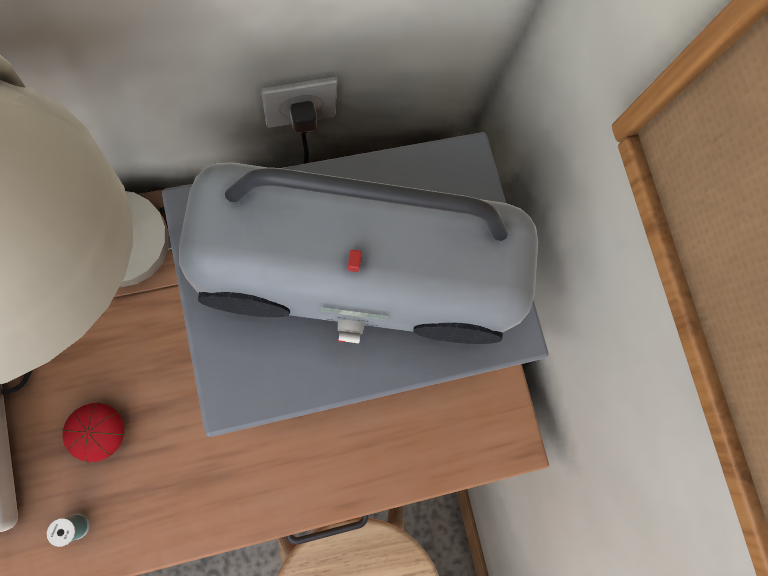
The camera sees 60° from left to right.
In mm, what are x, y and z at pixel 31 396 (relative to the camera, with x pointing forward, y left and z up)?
(790, 422, -130)

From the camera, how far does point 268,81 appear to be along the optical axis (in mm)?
704

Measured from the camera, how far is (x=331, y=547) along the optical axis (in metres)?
1.10

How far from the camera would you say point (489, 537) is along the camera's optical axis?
1382mm

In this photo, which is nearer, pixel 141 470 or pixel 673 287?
pixel 673 287

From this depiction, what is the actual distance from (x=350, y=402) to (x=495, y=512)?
2.458 feet

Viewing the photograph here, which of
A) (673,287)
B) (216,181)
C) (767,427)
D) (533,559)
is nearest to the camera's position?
(767,427)

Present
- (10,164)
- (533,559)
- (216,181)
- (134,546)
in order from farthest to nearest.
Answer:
(533,559) → (134,546) → (216,181) → (10,164)

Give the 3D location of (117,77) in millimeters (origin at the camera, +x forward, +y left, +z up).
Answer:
(634, 256, 203)

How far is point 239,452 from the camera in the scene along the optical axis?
80.0 centimetres

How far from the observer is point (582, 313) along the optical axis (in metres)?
0.72

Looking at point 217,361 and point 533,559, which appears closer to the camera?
point 217,361

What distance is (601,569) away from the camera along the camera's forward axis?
2.693 feet

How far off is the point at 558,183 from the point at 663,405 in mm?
257

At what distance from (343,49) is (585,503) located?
61.3 centimetres

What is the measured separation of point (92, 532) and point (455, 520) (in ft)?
3.22

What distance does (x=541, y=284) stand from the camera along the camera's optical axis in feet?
2.69

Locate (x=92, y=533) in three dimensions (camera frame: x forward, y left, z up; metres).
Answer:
(0.764, 0.338, -0.285)

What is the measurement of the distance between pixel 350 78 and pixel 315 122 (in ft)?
0.20

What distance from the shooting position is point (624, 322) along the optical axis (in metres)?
0.64

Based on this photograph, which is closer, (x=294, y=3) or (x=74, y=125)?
(x=74, y=125)

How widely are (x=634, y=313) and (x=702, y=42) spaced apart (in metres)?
0.27

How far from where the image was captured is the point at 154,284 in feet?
2.73
